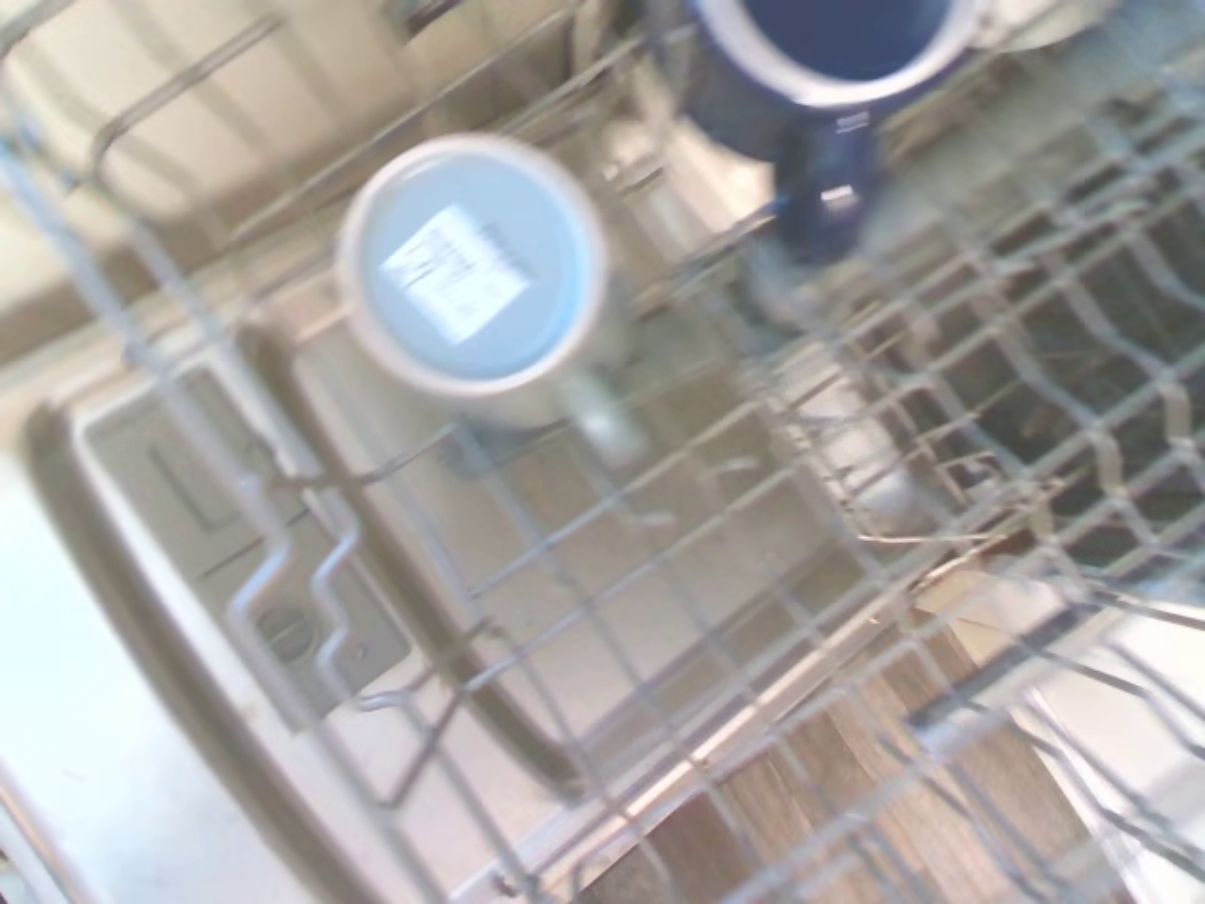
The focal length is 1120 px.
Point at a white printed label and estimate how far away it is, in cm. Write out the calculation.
Location: (458, 277)
Edges: (416, 233), (494, 315)
Size in pixels = sqrt((494 - 416)^2 + (315 - 233)^2) = 113 px
Actual size: about 3.3 cm
Distance from the camera = focal length * actual size / size in pixels = 1120 * 3.3 / 113 = 32.7 cm
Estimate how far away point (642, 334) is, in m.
0.442
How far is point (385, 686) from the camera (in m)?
0.631
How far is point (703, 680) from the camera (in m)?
0.697
